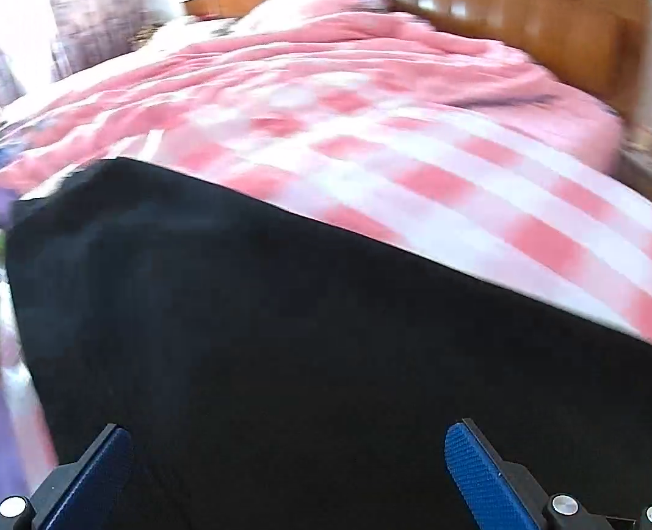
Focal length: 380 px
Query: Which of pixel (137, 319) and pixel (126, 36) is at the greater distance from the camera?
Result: Pixel (126, 36)
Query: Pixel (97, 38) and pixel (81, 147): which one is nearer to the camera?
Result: Pixel (81, 147)
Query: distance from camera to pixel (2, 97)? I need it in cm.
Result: Approx. 245.1 centimetres
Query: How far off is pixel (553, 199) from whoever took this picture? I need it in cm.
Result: Approx. 29.6 centimetres
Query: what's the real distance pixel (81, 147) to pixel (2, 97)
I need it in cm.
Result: Approx. 369.7 centimetres
